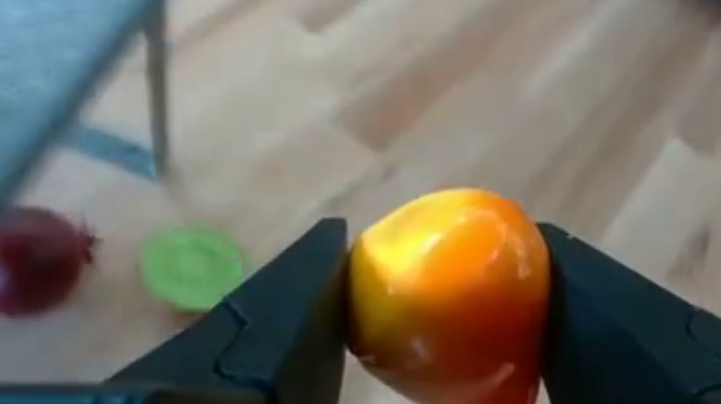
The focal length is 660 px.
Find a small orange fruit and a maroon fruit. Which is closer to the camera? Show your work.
Small orange fruit: at (447, 299), depth ≈ 8.1 cm
Maroon fruit: at (27, 264), depth ≈ 27.3 cm
Comparison: 8.1 < 27.3
Closer: small orange fruit
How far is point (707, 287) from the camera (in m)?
0.39
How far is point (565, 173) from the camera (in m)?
0.42
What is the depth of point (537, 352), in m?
0.09
